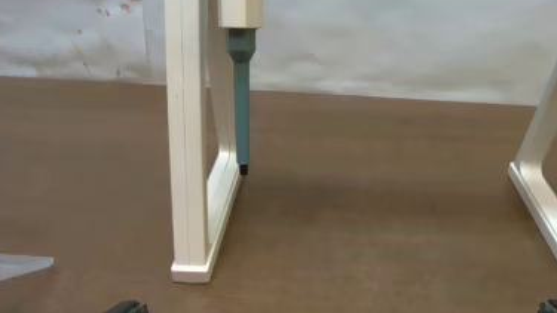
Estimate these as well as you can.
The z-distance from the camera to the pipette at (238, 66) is 292 mm.
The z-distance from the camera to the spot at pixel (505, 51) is 568 mm.
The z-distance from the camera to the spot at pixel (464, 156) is 482 mm.
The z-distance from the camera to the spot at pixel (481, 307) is 310 mm.
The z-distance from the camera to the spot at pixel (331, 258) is 358 mm.
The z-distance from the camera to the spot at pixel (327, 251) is 365 mm.
